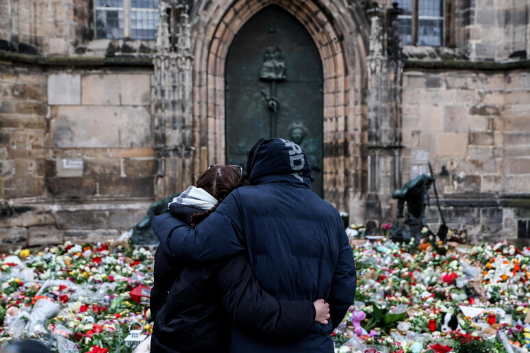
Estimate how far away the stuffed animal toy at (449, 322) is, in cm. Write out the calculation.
Endpoints: (440, 325), (460, 325)
Actual span ≈ 16.8 cm
Span in pixels = 460 − 440 = 20 px
Focal length ≈ 600 px
Depth = focal length × actual span / span in pixels = 600 × 16.8 / 20 = 504.0 cm
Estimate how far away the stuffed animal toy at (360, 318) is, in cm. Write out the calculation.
Endpoints: (354, 310), (369, 337)
Actual span ≈ 26.1 cm
Span in pixels = √((369 − 354)² + (337 − 310)²) = 31 px
Depth = focal length × actual span / span in pixels = 600 × 26.1 / 31 = 505.2 cm
